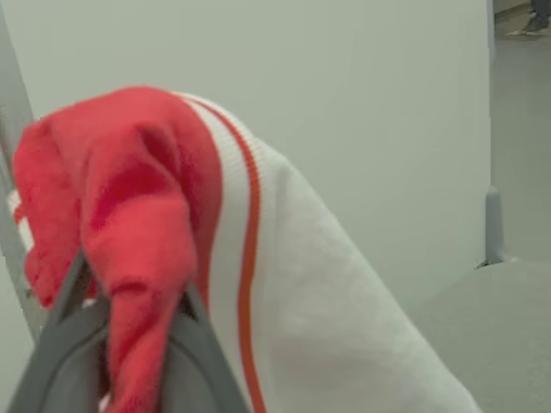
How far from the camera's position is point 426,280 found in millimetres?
1041

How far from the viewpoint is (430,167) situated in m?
0.981

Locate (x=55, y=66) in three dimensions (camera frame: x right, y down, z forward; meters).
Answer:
(-0.210, -0.140, 0.490)

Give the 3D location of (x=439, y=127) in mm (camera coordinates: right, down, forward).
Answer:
(251, -126, 967)

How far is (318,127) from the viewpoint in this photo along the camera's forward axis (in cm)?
78.0

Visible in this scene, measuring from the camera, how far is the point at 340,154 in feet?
2.710

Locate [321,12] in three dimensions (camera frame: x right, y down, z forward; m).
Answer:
(0.054, -0.247, 0.725)

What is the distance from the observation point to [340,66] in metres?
0.771

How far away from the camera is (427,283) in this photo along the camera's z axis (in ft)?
3.420

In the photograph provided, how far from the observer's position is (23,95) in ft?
1.592

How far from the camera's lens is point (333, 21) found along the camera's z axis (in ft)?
2.434

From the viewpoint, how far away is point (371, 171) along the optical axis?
881mm
